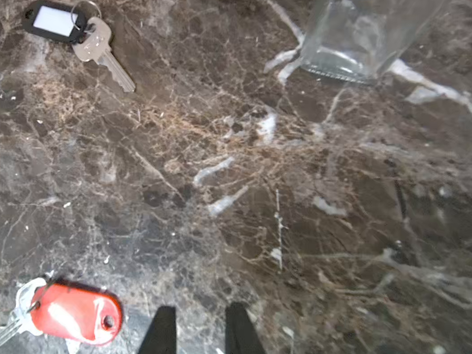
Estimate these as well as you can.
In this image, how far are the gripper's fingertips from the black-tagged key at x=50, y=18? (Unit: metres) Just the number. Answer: 0.185
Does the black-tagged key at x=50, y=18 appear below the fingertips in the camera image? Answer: nope
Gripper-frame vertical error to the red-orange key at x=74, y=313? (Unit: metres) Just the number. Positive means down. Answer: 0.048
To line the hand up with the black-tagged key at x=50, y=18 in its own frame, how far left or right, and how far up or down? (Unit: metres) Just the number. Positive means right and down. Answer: (-0.092, -0.072)
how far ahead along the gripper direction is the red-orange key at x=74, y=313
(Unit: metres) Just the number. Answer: 0.039
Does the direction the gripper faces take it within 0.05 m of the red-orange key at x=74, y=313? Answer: nope
